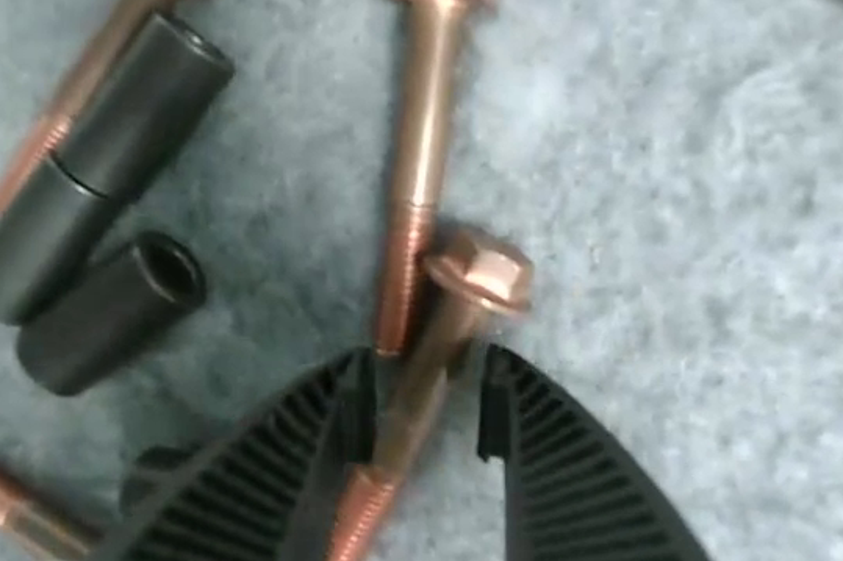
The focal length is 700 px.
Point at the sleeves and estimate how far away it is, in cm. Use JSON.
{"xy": [110, 314], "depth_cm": 12.9}
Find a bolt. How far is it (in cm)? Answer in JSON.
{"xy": [476, 275], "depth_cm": 11.7}
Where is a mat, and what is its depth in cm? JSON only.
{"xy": [723, 175], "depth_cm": 11.8}
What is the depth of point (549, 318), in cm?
12.5
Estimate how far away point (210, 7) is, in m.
0.14
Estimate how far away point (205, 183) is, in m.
0.14
